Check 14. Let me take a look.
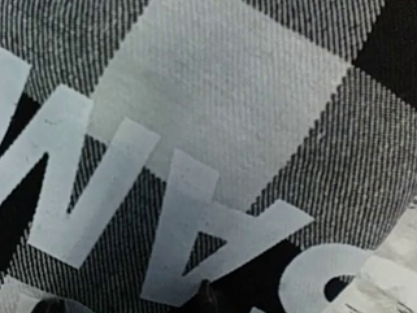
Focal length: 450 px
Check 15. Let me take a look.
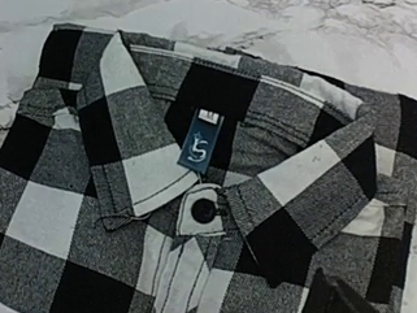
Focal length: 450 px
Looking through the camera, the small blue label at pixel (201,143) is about twenty-three centimetres away.
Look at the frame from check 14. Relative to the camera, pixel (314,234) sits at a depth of nine centimetres.
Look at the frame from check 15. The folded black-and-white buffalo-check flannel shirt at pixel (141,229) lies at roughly twenty-three centimetres from the camera.
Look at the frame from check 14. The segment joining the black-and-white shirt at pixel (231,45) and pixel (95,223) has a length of four centimetres.
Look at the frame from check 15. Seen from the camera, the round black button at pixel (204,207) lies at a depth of twenty-three centimetres.
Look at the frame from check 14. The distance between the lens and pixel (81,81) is eight centimetres.
